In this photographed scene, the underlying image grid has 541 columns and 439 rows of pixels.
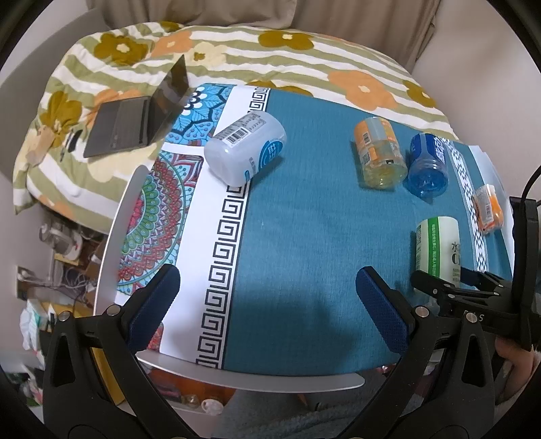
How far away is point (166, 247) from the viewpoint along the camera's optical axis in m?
0.200

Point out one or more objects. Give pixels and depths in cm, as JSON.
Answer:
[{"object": "laptop", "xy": [138, 118], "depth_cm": 52.6}, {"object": "white cup", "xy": [244, 149], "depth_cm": 19.0}]

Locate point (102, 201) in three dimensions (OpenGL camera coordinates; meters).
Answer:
(-0.477, 0.016, -0.456)

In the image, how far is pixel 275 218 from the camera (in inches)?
8.85

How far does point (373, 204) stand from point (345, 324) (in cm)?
14.9

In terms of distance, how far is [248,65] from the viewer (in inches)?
26.03

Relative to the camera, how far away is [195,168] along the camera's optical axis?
0.242 meters

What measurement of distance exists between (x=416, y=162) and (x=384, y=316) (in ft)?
0.792

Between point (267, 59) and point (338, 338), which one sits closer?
point (338, 338)

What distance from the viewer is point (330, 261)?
0.689 feet

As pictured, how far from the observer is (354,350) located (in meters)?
0.169

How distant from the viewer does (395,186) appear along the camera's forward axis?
0.845 feet

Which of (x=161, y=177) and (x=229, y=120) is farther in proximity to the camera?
(x=229, y=120)

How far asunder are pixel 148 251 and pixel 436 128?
94.6cm

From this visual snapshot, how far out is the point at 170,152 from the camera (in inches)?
9.71

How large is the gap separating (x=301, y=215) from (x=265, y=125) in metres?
0.104

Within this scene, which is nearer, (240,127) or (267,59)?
(240,127)

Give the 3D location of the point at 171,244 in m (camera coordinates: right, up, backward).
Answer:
(-0.104, -0.040, -0.202)
